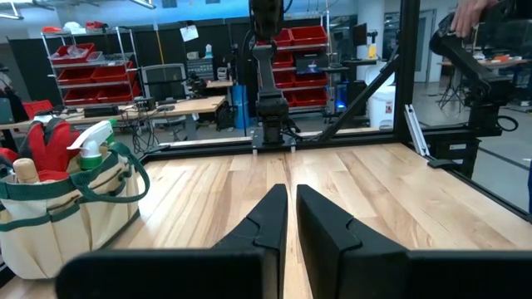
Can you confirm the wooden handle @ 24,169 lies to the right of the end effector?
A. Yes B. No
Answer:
B. No
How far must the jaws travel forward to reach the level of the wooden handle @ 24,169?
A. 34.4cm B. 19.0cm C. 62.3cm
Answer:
B. 19.0cm
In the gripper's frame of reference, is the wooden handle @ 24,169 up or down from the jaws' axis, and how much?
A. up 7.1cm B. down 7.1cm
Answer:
B. down 7.1cm
